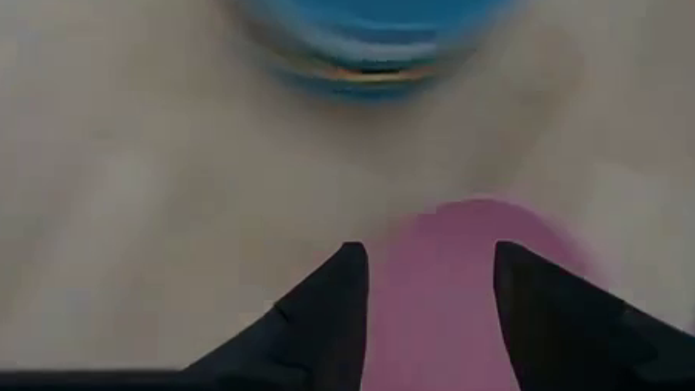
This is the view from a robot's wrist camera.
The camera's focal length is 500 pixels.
**what is distance between point x=496, y=142 and the pink bowl at x=456, y=277
Roughly is fine.**
Just about 101 mm.

**From where this photo was taken, how far away is the pink bowl at x=456, y=277? Roughly is fine.**
About 308 mm.

**Estimate the camera's range to point x=541, y=302. Roughly is fine.**
The camera is 78 mm from point x=541, y=302.

